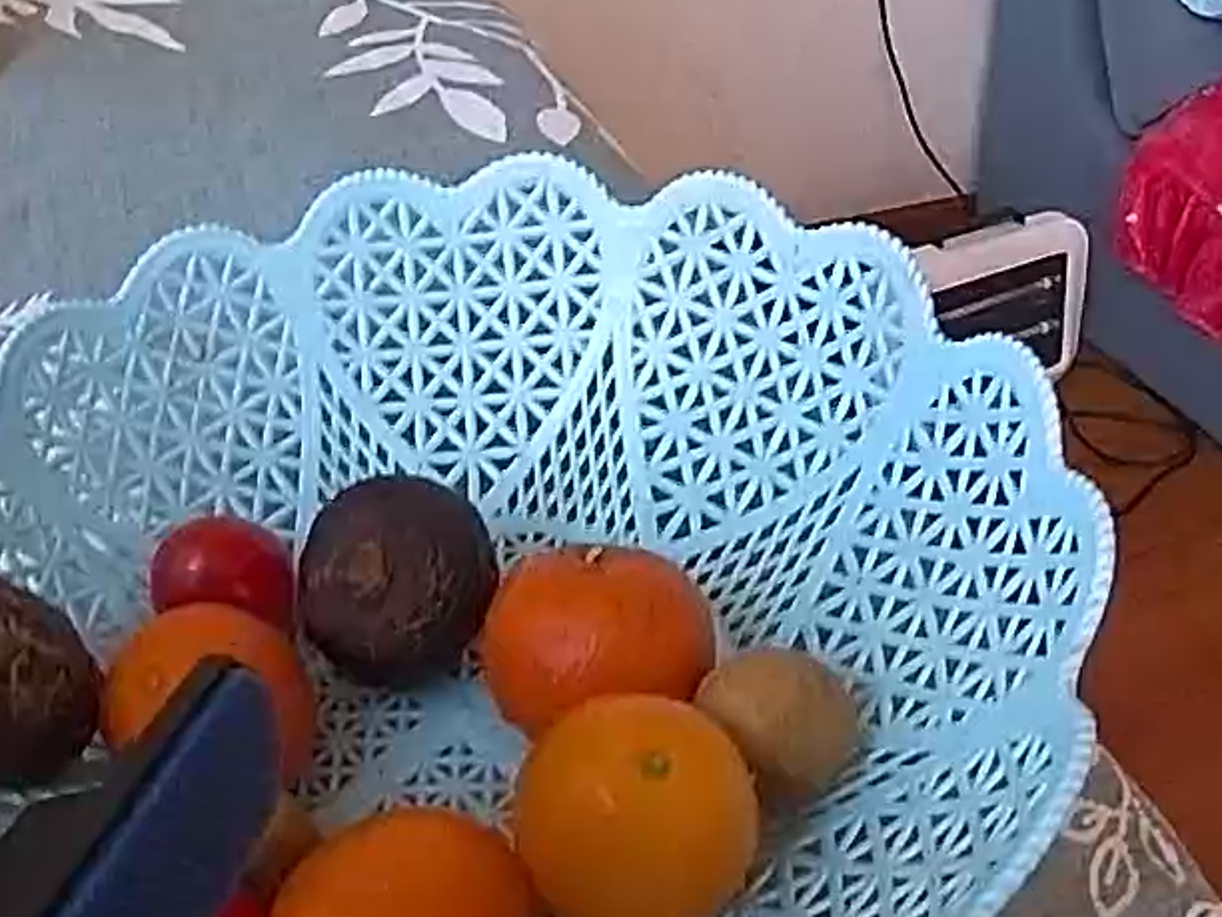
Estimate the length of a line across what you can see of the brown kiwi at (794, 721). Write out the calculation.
Physical span ≈ 2.6 cm
Edge pixels: (741, 649), (838, 781)
Span in pixels = √((838 − 741)² + (781 − 649)²) = 164 px
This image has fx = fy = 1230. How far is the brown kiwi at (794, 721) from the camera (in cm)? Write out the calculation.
Depth = focal length × physical span ÷ span in pixels = 1230 × 2.6 ÷ 164 = 19.5 cm
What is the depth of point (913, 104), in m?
1.70
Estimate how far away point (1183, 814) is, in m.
1.03
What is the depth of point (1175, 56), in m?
1.42
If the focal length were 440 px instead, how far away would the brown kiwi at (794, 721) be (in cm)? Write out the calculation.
Depth = focal length × physical span ÷ span in pixels = 440 × 2.6 ÷ 164 = 7.0 cm
